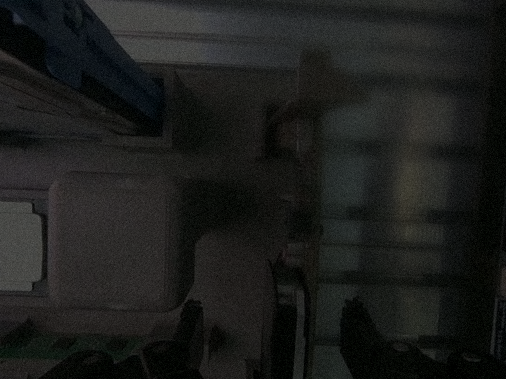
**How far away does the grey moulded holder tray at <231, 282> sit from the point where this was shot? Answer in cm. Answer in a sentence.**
The camera sees the grey moulded holder tray at <231, 282> at a depth of 21.5 cm.

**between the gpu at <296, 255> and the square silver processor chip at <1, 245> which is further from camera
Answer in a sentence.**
Of the gpu at <296, 255> and the square silver processor chip at <1, 245>, the one sitting further away is the square silver processor chip.

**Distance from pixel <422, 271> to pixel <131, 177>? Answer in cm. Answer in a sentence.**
Measured in 3D, the distance from pixel <131, 177> to pixel <422, 271> is 20.3 cm.

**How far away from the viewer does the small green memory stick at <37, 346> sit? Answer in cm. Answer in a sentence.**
In camera coordinates, the small green memory stick at <37, 346> has a depth of 19.6 cm.

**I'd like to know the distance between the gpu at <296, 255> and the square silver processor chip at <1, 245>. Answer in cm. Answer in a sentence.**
Between the gpu at <296, 255> and the square silver processor chip at <1, 245>, the distance is 16.3 cm.

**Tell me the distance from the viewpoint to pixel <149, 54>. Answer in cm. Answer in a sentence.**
The distance between the camera and pixel <149, 54> comes out to 21.8 cm.

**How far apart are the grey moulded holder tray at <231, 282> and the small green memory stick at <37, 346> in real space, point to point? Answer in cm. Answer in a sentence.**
The small green memory stick at <37, 346> lies at a distance from the grey moulded holder tray at <231, 282> of about 11.2 cm.

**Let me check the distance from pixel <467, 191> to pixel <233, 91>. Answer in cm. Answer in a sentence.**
In the real scene, pixel <467, 191> and pixel <233, 91> are separated by 15.4 cm, point to point.

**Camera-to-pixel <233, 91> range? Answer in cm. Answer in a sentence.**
The camera is separated from pixel <233, 91> by 21.4 cm.

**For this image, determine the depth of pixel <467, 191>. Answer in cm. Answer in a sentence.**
Pixel <467, 191> has a depth from the camera of 21.9 cm.

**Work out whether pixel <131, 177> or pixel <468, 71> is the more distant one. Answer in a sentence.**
As for pixel <131, 177> and pixel <468, 71>, the farther away is pixel <468, 71>.

